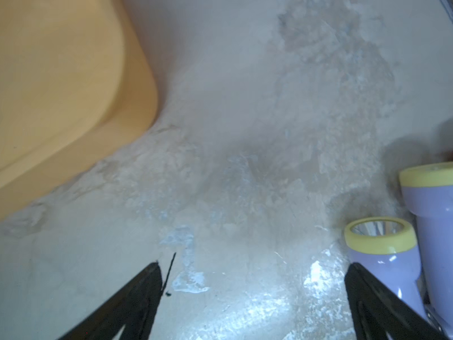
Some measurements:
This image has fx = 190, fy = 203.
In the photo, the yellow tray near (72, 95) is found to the left of the gripper.
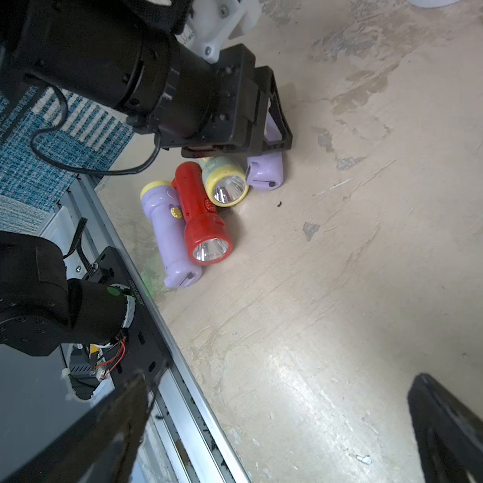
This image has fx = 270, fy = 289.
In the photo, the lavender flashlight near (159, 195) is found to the left of the gripper.
